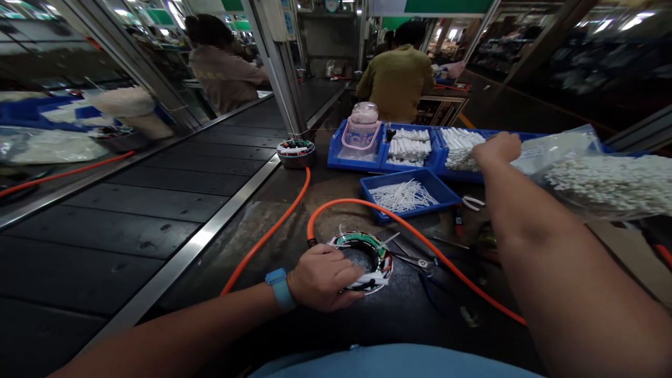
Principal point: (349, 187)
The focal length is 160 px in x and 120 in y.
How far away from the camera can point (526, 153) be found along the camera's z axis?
495mm

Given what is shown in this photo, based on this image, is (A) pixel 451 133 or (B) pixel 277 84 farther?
(A) pixel 451 133

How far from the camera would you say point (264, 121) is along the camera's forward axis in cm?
84.9

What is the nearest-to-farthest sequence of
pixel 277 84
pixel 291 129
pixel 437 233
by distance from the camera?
pixel 437 233, pixel 277 84, pixel 291 129

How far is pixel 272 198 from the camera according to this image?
1.447ft

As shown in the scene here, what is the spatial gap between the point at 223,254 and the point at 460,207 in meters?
0.55

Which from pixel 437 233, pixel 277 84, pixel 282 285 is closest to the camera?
pixel 282 285

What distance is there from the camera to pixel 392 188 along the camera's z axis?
1.458ft

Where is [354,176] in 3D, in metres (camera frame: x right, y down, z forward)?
(0.016, -0.045, 0.513)

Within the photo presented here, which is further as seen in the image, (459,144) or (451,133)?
(451,133)

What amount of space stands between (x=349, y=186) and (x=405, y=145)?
0.775ft

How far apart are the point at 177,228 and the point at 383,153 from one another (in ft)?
1.84

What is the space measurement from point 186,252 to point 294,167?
1.197 feet

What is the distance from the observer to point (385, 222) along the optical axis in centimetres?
38.5

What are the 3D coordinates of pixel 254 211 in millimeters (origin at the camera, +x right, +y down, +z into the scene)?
(-235, 79, 409)

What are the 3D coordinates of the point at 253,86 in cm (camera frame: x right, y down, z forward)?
(-68.1, -96.1, 117.3)

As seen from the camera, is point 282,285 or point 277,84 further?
point 277,84

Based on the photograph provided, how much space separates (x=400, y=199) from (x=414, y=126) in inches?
14.37

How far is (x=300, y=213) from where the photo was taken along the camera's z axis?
0.41 meters

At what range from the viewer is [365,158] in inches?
20.69

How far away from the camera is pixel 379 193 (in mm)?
438

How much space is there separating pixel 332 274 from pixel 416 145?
0.49m

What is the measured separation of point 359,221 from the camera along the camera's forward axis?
390 millimetres
